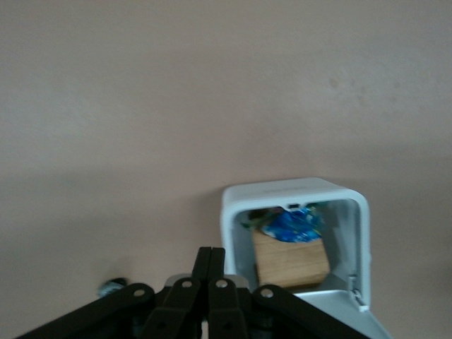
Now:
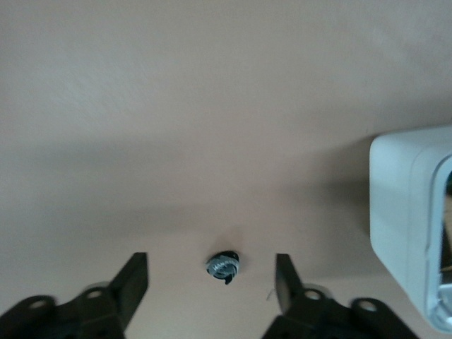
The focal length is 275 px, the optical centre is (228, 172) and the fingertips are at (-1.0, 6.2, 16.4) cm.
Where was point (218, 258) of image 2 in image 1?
[108, 284]
